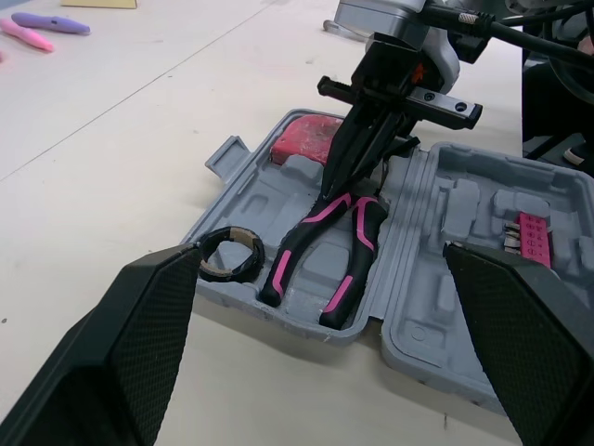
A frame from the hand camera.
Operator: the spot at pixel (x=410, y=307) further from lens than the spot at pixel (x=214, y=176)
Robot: No
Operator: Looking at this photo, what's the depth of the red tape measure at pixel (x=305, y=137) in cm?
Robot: 30.1
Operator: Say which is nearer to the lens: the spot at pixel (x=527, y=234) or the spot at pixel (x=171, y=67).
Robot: spot at pixel (x=527, y=234)
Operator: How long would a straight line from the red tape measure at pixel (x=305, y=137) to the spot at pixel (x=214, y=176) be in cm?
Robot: 8.2
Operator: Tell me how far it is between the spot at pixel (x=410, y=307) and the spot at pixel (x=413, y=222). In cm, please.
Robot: 6.2
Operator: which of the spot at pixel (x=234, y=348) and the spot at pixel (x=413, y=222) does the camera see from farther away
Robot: spot at pixel (x=413, y=222)
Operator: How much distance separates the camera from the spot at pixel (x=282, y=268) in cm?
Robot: 21.0
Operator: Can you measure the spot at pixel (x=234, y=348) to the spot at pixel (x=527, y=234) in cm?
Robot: 19.6
